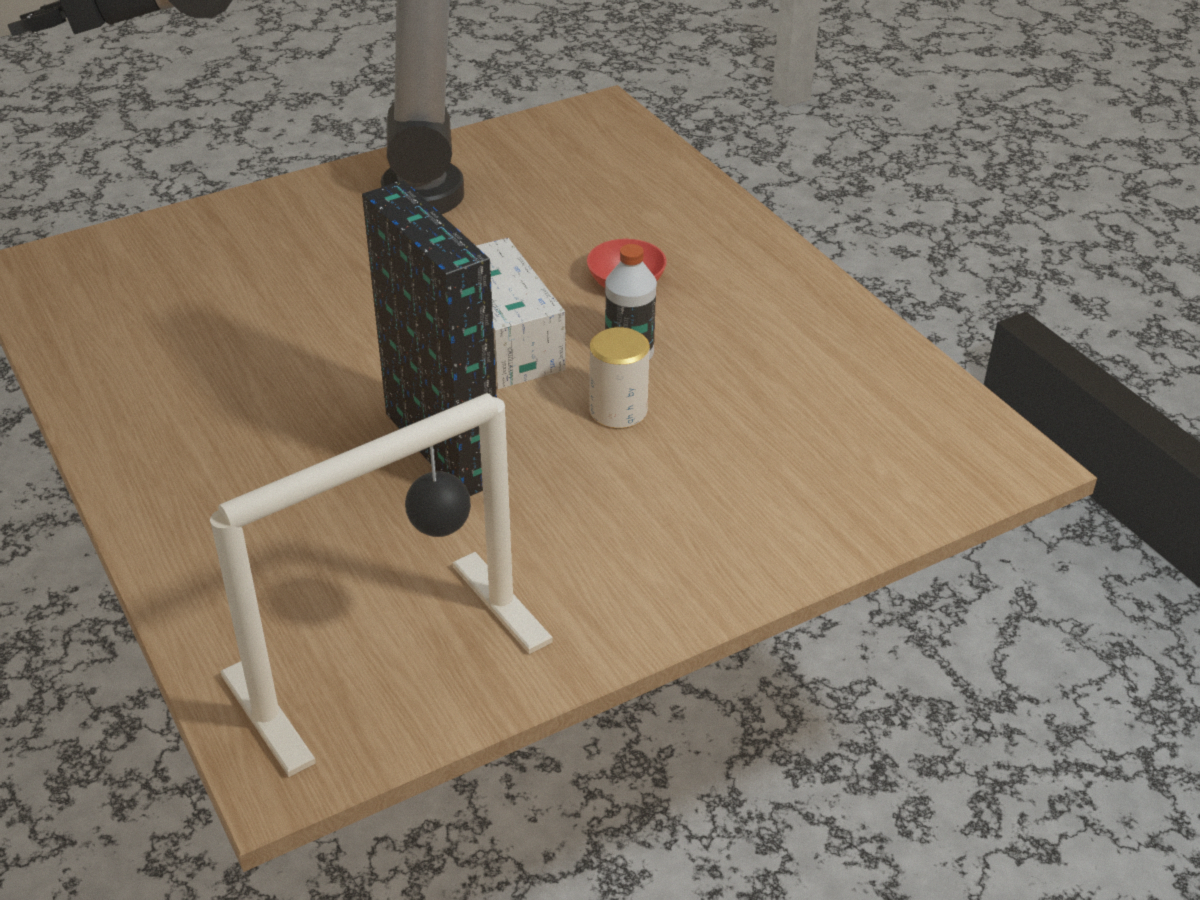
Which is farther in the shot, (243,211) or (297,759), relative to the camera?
(243,211)

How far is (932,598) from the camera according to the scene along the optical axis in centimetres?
300.6

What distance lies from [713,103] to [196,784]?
266.7cm

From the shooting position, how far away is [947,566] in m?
3.074

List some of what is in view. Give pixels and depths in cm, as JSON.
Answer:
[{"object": "bottle", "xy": [631, 295], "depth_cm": 196.8}, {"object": "can", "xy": [619, 377], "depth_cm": 188.4}]

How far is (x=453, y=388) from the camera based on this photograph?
5.672 ft

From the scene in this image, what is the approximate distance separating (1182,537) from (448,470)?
70.35 inches

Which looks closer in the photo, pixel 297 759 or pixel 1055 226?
pixel 297 759

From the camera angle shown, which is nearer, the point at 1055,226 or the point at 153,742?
the point at 153,742

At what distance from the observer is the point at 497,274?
203.0 centimetres

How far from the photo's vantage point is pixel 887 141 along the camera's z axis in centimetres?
435.9

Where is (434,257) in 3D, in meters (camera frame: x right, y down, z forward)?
(-0.178, -0.207, 1.649)

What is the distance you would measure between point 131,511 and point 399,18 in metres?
0.802

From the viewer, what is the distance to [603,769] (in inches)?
105.86

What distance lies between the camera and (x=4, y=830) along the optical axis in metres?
2.585

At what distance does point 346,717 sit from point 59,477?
6.242 feet

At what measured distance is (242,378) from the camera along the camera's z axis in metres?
2.015

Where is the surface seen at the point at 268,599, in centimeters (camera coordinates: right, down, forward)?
(-37.1, 16.7, 171.4)
